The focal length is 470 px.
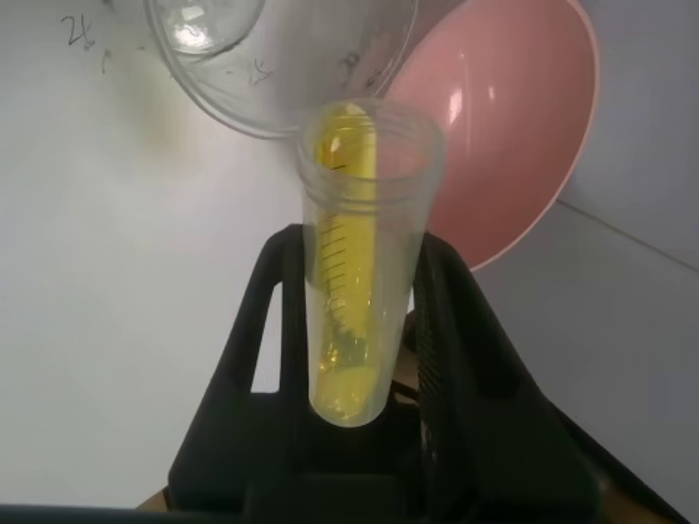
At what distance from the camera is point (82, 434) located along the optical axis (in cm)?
28.8

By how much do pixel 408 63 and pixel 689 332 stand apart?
0.360 m

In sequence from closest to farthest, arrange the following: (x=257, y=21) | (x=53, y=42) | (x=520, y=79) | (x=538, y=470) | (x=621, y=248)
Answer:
1. (x=538, y=470)
2. (x=53, y=42)
3. (x=257, y=21)
4. (x=520, y=79)
5. (x=621, y=248)

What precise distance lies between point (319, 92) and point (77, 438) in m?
0.260

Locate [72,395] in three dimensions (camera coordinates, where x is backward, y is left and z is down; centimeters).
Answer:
(-27.0, 16.6, 8.0)

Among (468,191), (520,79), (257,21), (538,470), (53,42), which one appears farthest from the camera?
(468,191)

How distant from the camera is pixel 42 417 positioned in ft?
0.873

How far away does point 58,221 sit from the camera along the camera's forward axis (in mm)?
218

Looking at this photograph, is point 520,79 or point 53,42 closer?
point 53,42

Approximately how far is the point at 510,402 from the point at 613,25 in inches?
12.14

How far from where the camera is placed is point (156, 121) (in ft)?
0.719

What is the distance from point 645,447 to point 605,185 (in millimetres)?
259

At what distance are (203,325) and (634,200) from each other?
329 millimetres

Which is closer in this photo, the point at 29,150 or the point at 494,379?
the point at 494,379

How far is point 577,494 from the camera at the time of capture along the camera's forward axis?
0.218 feet

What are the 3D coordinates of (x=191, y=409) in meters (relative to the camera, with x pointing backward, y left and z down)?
(-0.326, 0.112, 0.105)

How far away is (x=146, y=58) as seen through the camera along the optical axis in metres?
0.204

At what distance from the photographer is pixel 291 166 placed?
0.271 m

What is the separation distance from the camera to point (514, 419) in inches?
3.02

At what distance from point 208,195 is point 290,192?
1.94 inches

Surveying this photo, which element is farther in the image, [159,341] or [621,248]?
[621,248]

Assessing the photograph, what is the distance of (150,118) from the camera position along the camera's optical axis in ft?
0.712

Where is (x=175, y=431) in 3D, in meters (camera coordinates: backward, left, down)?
(-0.329, 0.125, 0.122)
